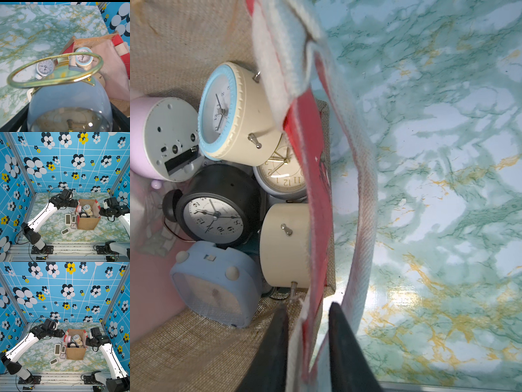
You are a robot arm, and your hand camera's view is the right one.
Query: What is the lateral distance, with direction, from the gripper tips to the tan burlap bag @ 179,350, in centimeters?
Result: Left by 11.6 cm.
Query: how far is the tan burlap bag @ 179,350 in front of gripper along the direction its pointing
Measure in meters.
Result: 0.063 m.
